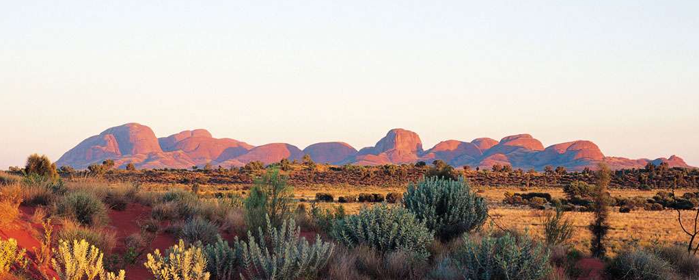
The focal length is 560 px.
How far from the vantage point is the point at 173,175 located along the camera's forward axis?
225 feet

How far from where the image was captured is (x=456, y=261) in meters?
8.52

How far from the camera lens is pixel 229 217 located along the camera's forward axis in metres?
11.6

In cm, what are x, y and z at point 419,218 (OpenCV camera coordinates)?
(145, 162, 1163)

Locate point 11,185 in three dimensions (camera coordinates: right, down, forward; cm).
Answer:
(-707, 95, 1171)

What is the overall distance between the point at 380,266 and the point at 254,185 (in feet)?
11.3

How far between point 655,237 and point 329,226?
18.9 meters

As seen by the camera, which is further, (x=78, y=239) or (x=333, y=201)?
(x=333, y=201)

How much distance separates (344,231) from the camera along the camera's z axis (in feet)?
33.0

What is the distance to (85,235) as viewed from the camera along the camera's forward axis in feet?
27.5

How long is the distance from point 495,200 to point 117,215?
39.2 metres

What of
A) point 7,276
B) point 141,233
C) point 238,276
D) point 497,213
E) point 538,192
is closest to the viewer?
point 7,276

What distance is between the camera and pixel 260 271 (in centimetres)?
776

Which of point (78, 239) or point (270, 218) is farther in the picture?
point (270, 218)

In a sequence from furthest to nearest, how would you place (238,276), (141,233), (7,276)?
(141,233), (238,276), (7,276)

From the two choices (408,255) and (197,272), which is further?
(408,255)

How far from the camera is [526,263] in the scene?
26.3 feet

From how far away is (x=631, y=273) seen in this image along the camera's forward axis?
907cm

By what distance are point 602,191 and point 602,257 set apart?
32.5ft

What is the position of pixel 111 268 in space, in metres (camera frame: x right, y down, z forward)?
(-3.27, 1.76, 7.66)

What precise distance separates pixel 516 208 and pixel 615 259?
1176 inches

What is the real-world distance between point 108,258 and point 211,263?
5.54ft

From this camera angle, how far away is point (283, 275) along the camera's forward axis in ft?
24.5
